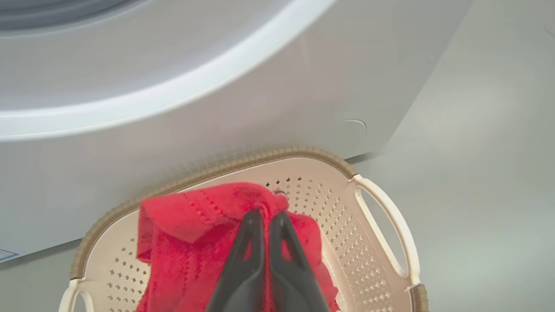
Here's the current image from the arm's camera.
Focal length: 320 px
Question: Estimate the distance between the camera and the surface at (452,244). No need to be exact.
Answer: 0.47 metres

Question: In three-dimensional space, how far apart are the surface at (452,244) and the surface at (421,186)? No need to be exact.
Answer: 0.10 metres

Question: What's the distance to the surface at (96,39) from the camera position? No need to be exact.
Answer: 0.19 metres

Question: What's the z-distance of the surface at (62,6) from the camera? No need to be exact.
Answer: 0.17 metres

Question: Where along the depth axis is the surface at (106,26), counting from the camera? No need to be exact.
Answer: 0.19 metres

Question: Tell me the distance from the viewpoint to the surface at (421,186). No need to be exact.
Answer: 0.51 metres

